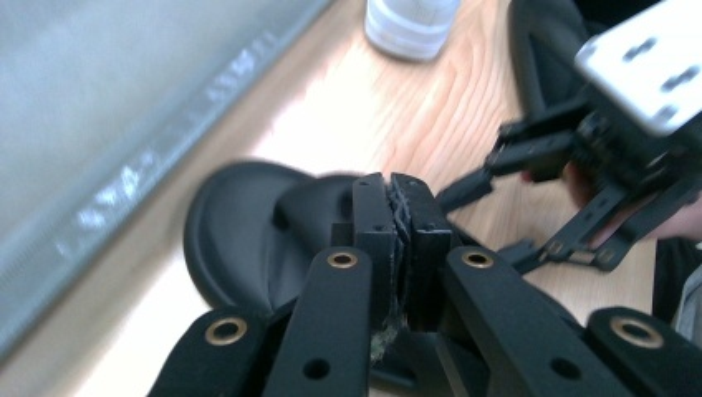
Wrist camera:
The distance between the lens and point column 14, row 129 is 22.8 centimeters.
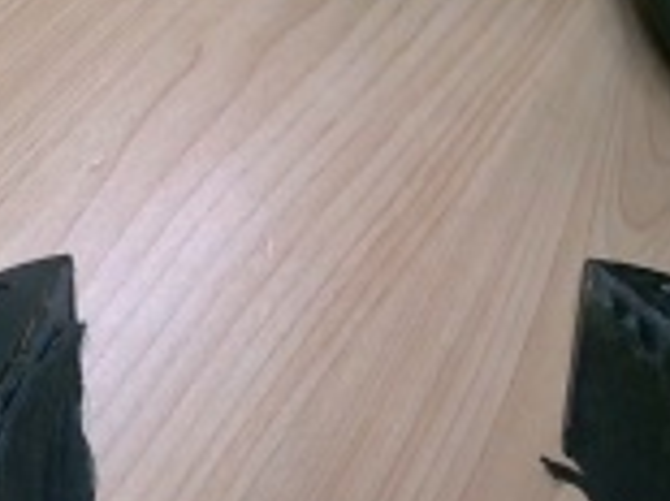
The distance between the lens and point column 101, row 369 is 20.7 centimeters.
